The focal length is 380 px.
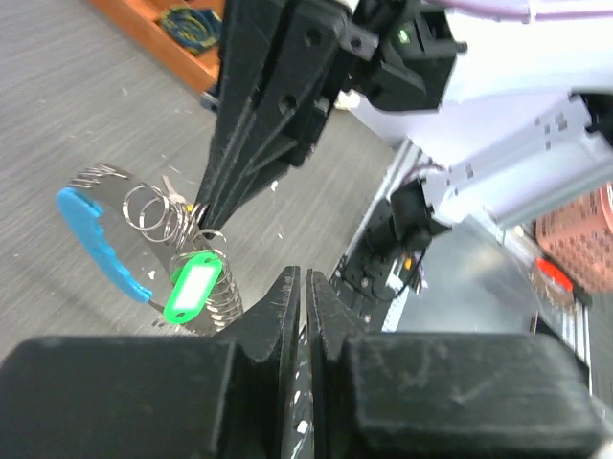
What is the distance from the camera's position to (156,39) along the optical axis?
551 millimetres

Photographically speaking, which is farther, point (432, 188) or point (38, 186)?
point (432, 188)

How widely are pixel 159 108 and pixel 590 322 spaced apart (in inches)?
39.86

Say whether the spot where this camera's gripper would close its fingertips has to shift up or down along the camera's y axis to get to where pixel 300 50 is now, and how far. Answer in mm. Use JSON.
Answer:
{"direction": "up", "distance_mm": 101}

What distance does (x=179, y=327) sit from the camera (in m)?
0.424

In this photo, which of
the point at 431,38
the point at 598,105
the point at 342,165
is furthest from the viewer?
the point at 342,165

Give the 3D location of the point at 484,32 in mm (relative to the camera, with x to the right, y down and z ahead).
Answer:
(132, -148, 276)

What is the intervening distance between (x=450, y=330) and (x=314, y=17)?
1.912 ft

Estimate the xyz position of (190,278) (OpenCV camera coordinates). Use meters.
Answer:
(-0.058, 0.024, 0.186)

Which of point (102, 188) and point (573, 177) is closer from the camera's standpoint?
point (102, 188)

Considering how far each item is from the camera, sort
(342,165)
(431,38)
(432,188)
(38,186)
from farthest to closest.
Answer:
(342,165), (432,188), (38,186), (431,38)

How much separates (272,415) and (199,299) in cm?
13.8

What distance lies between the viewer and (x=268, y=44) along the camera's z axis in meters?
0.175

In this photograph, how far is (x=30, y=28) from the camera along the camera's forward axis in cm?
49.4

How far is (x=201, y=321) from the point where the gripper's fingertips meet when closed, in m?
0.086

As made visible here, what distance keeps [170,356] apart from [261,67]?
6.78 inches

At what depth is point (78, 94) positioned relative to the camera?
1.598 ft

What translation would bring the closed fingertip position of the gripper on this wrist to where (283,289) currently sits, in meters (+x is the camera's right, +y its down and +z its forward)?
(-0.005, 0.001, -0.035)

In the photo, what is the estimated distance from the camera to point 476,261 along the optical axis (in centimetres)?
74.6

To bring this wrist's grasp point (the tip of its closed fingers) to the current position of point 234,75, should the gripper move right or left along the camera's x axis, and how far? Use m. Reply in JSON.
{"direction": "left", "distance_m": 0.033}

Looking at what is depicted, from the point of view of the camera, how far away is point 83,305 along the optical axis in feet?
1.271

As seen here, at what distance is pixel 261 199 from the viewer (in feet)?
1.829

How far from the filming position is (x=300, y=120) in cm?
21.2

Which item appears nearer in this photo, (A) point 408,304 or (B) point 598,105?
(B) point 598,105

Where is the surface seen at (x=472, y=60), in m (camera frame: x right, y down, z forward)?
(0.123, -0.126, 0.275)

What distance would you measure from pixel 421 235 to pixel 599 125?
8.75 inches

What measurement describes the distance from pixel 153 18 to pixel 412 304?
2.055 feet
